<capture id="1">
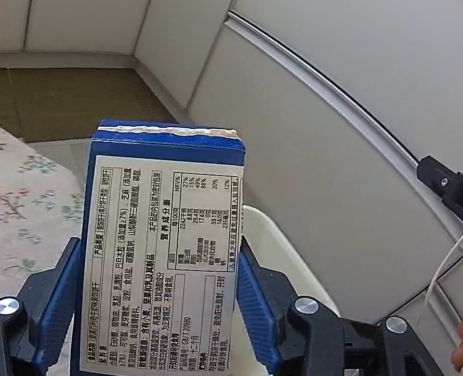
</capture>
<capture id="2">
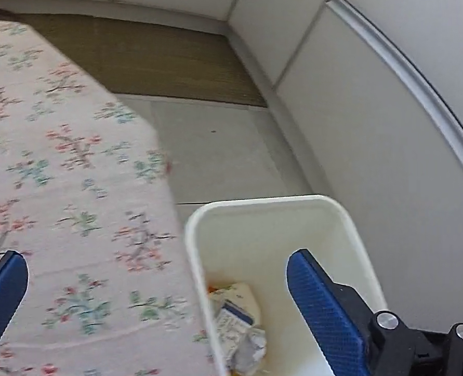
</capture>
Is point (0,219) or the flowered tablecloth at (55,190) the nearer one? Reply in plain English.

Point (0,219) is closest.

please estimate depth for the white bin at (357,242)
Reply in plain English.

Around 37.6 centimetres.

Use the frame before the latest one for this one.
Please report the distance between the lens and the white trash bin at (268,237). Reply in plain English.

Estimated at 43.5 centimetres.

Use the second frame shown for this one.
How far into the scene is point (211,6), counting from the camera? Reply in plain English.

Looks like 96.8 centimetres.

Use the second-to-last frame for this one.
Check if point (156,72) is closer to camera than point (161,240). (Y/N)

N

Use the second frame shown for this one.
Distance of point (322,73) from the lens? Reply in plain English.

Approximately 69.9 centimetres.

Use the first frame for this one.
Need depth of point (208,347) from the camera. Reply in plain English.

That's 10.0 centimetres.

